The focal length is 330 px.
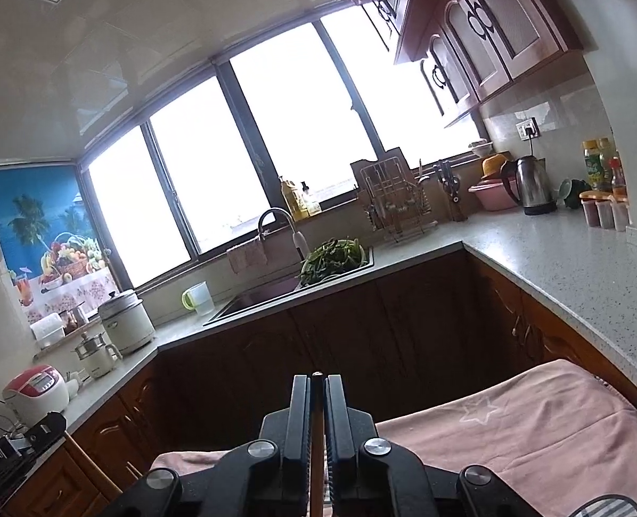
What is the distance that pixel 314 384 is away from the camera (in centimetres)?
11.1

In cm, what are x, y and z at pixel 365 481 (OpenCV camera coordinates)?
(1.2, 5.4, 6.7)

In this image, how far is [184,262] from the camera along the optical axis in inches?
83.12

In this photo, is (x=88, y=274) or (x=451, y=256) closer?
(x=451, y=256)

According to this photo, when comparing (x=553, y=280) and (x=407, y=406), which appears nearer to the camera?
(x=553, y=280)

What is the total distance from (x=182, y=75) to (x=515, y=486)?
2423mm

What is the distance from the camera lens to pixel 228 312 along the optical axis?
153.6 centimetres

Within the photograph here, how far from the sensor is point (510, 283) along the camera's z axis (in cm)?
73.7

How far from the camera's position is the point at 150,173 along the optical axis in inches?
79.74

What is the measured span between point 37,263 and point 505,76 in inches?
95.37

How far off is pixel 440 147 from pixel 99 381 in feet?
7.012

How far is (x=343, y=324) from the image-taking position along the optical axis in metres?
1.245

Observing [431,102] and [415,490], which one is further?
[431,102]

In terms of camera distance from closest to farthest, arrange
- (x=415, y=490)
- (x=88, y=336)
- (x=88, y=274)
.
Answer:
(x=415, y=490), (x=88, y=336), (x=88, y=274)

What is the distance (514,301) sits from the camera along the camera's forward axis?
28.76 inches

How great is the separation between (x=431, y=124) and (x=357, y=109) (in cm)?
43.1

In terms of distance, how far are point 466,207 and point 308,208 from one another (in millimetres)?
821

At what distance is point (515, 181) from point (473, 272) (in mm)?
434

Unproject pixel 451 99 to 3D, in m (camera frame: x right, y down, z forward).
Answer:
(0.605, -0.747, 1.296)

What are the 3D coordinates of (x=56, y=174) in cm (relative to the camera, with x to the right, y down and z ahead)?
(-188.8, -69.2, 177.6)

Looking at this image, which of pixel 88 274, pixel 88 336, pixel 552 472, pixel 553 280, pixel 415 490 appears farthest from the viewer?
pixel 88 274

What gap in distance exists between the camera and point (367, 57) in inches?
67.47

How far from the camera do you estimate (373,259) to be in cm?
133.0
